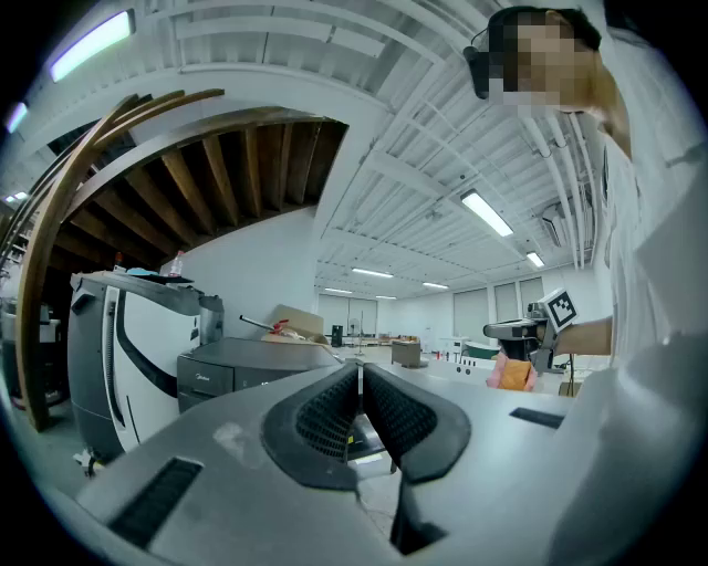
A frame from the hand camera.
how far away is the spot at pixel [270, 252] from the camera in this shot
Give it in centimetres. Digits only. 181
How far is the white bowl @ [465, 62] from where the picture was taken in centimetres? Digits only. no white bowl in view
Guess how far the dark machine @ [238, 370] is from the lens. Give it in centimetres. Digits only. 40
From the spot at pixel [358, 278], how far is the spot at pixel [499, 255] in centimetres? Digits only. 363
